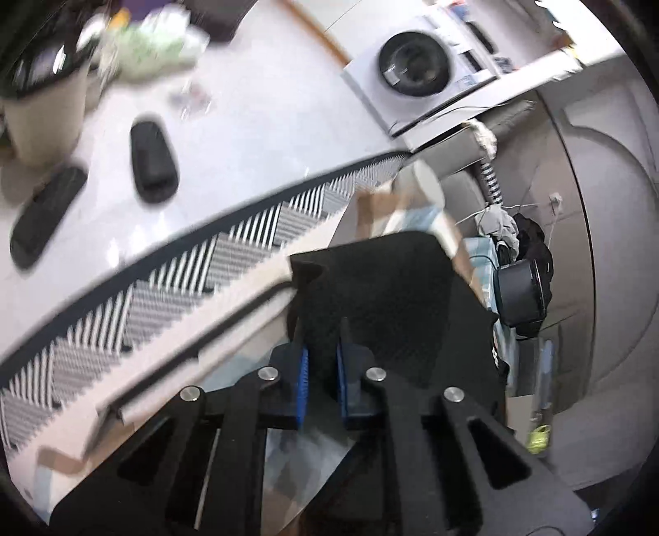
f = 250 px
Operator: What depth does the camera see the surface at (x=524, y=155) at in metres? Reply in plain English.
Robot: The z-distance from the camera to the surface at (x=524, y=155) is 1.62 m.
Operator: Tell me the distance from the camera to the surface at (x=395, y=92). In metres, please. Reply in plain English.
Robot: Measured from the camera, the surface at (x=395, y=92) is 1.39 m away.
Operator: What's the camera's distance to the surface at (x=351, y=402) in metres? Reply in plain English.
Robot: The surface at (x=351, y=402) lies at roughly 0.07 m from the camera.
